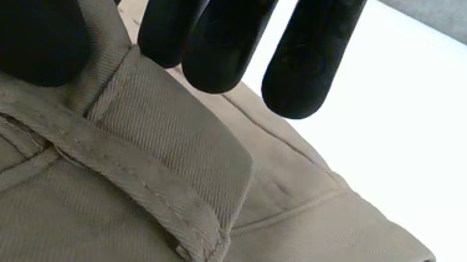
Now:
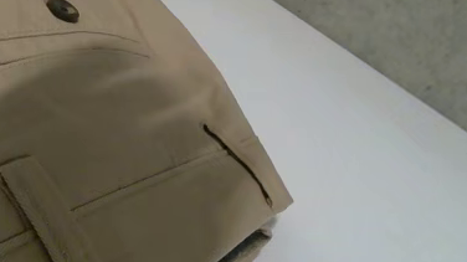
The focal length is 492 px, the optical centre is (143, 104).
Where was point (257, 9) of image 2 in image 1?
hidden
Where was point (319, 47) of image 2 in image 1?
[418, 36]
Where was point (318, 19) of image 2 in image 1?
[411, 4]
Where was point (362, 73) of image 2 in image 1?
out of view
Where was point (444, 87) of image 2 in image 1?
out of view
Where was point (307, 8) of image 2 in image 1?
out of view
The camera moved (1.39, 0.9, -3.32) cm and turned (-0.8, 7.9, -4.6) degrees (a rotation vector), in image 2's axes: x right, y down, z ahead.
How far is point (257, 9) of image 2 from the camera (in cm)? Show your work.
Same point in image 1: hidden, so can't triangulate
Depth by eye ≈ 58.9 cm
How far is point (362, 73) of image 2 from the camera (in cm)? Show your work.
Same point in image 1: out of view, so can't triangulate
Depth by eye ≈ 58.2 cm
